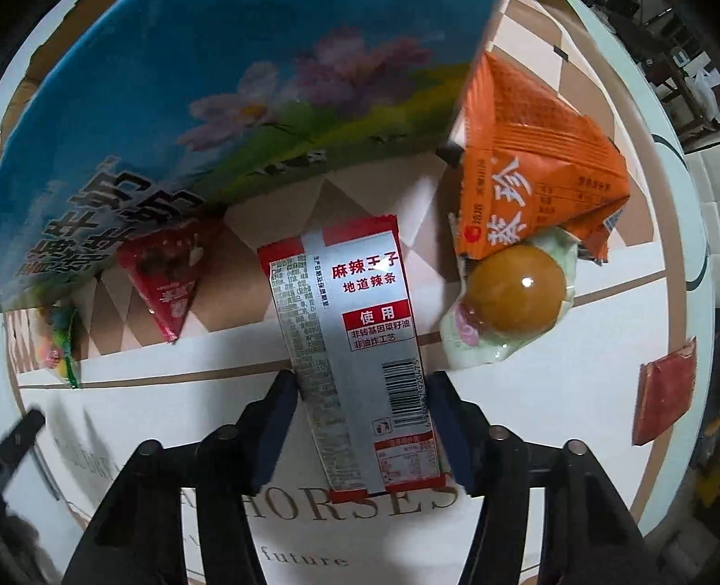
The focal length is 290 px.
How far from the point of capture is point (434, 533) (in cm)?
11.9

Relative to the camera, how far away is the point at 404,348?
107 mm

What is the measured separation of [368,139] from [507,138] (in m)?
0.054

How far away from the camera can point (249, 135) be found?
0.077m

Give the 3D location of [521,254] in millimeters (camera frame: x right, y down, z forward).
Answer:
(62, -15, 97)

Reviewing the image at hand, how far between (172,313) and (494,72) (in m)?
0.178

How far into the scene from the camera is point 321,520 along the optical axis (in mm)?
117

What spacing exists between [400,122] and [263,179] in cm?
6.3

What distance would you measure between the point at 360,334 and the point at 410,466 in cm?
6.7

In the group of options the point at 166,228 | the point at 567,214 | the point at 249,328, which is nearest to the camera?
the point at 567,214

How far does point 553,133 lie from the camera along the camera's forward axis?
0.071 m

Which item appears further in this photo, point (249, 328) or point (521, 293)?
point (249, 328)

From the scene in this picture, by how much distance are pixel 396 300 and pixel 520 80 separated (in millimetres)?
96

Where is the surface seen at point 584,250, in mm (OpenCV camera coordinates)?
(113, -22, 110)

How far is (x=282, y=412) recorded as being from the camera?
94 mm

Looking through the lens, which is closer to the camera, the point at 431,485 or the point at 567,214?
the point at 567,214

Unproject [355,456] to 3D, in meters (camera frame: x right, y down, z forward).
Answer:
(-0.002, 0.073, 0.112)

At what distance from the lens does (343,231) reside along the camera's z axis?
10.6 cm

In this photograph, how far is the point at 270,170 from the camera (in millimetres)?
109

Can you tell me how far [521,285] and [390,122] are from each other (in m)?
0.077

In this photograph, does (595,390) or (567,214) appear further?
(595,390)

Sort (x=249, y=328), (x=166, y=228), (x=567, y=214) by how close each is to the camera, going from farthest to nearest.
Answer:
1. (x=249, y=328)
2. (x=166, y=228)
3. (x=567, y=214)

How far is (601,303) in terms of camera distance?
11.7cm
